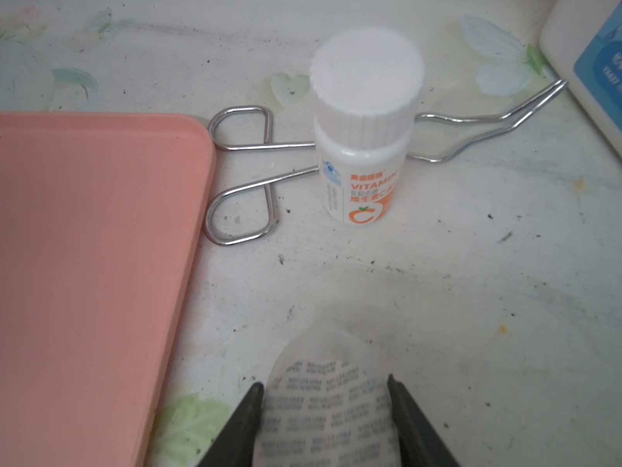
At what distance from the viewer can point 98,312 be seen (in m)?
0.160

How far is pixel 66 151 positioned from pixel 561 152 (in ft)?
1.160

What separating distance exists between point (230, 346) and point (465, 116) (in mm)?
213

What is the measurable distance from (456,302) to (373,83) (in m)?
0.114

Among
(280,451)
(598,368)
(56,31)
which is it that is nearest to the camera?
(280,451)

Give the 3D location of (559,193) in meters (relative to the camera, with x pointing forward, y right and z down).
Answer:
(0.155, 0.157, -0.023)

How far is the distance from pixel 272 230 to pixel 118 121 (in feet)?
0.483

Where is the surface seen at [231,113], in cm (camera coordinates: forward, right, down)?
(21.3, -6.2, -8.7)

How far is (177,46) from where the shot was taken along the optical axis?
252mm

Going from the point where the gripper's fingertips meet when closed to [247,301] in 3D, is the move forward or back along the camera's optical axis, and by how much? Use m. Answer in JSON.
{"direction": "forward", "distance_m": 0.063}

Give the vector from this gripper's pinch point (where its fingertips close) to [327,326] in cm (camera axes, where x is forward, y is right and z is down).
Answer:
(5.1, 0.2, -0.6)

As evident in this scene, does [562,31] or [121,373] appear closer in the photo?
[121,373]

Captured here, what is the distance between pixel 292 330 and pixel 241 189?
9.4 centimetres

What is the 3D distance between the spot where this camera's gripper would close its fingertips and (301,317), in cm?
5.7

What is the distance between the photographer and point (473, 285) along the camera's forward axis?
142mm

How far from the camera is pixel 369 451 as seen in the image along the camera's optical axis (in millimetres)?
69

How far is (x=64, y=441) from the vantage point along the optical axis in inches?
5.39

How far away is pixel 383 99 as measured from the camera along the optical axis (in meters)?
0.092

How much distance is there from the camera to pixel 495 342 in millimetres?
130

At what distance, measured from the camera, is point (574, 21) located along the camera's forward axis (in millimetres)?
159

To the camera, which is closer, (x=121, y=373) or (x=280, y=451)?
(x=280, y=451)

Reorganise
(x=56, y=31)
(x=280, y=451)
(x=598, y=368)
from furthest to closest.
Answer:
1. (x=56, y=31)
2. (x=598, y=368)
3. (x=280, y=451)

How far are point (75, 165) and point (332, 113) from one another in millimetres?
211

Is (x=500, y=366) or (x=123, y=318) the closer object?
(x=500, y=366)

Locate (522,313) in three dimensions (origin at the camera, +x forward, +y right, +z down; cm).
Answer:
(13.3, 11.6, 4.1)

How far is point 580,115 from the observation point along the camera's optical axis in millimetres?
172

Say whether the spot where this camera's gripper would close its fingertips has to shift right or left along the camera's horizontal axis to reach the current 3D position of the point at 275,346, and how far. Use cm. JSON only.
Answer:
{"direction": "left", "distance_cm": 2.7}
